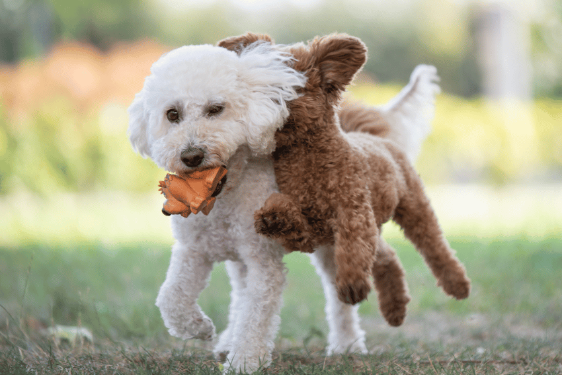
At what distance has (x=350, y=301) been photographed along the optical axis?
207 centimetres

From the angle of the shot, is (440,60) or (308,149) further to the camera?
(440,60)

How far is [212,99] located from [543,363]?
7.24 feet

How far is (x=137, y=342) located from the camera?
124 inches

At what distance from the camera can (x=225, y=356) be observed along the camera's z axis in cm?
274

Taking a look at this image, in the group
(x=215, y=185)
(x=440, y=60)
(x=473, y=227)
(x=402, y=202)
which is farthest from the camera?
(x=440, y=60)

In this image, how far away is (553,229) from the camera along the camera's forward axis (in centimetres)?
750

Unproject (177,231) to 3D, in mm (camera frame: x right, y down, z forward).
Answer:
(-488, 206, 2426)

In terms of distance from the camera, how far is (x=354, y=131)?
3.08 meters

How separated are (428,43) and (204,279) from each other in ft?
64.4

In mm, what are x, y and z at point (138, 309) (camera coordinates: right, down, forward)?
(-1084, 930, 3908)

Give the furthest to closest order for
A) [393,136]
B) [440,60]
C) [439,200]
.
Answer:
[440,60], [439,200], [393,136]

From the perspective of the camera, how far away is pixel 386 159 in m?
2.57

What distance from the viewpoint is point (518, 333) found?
12.3 feet

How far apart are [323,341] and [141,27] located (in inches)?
657

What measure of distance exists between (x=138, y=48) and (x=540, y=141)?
34.2 ft

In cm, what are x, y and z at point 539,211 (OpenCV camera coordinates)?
(461, 42, 916)

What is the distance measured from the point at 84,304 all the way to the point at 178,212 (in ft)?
7.41

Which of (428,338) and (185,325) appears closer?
(185,325)

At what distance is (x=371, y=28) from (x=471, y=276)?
16.4 m

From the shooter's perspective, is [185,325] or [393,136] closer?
[185,325]

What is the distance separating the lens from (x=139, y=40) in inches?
633

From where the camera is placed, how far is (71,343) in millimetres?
3014
